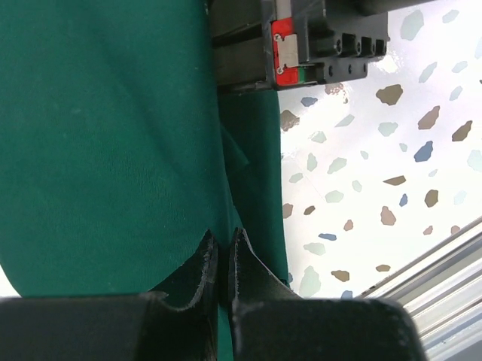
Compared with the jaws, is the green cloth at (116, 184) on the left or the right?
Left.
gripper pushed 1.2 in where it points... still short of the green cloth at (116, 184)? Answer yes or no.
Yes.
